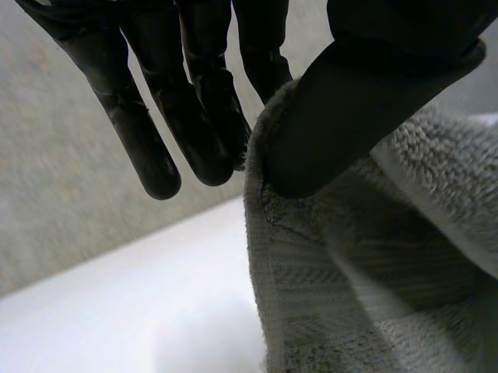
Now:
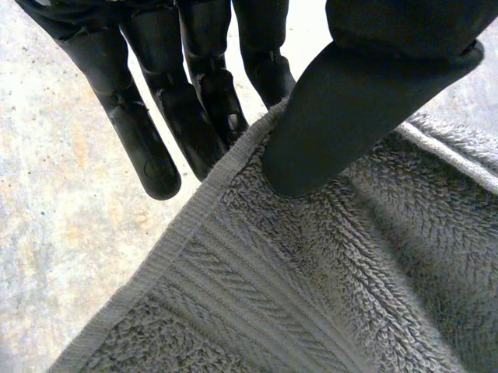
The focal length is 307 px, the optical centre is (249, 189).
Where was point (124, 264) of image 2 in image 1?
[30, 111]
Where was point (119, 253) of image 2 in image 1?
[20, 99]
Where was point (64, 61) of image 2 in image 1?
out of view
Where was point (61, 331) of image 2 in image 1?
out of view
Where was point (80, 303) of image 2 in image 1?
out of view
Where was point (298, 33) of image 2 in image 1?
out of view
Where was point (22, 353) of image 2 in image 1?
out of view
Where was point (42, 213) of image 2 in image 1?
out of view
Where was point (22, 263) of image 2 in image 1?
out of view
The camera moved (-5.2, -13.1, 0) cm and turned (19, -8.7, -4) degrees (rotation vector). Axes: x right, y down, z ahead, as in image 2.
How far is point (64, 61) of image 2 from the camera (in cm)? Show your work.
In image 1: out of view, so can't triangulate
Depth ≈ 70.4 cm
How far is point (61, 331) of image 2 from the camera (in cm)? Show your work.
In image 1: out of view, so can't triangulate
Depth ≈ 61.4 cm
